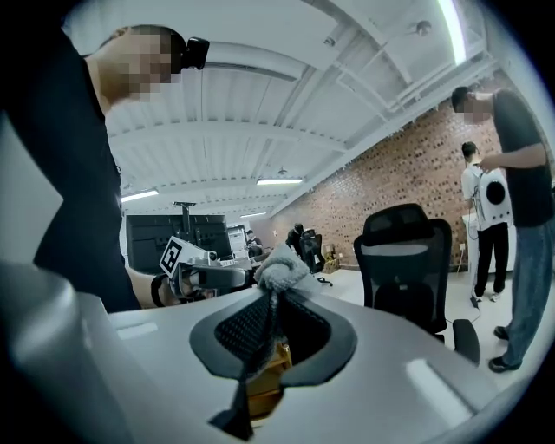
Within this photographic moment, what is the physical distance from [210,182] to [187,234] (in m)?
2.098

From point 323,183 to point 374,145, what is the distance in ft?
5.222

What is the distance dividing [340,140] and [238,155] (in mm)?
2149

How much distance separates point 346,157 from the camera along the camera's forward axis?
8.588ft

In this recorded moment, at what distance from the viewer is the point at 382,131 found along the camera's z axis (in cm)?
175.1

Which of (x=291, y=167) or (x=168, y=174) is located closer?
(x=168, y=174)

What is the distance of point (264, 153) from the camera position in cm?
246.1

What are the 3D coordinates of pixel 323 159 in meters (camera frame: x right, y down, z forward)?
(1.140, -1.586, 3.028)

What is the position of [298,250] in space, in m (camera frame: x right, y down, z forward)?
(0.397, 0.562, 2.546)

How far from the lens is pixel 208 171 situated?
8.274 ft

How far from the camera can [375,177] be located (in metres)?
2.150

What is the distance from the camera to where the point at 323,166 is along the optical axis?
324.5 centimetres

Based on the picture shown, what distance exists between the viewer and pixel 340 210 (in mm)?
3039

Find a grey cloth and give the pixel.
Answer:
(279, 270)

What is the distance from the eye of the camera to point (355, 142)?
7.599 ft

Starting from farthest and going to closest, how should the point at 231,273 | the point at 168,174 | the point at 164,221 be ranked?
the point at 168,174, the point at 164,221, the point at 231,273

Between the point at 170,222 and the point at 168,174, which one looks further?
the point at 168,174

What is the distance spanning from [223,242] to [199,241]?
340mm
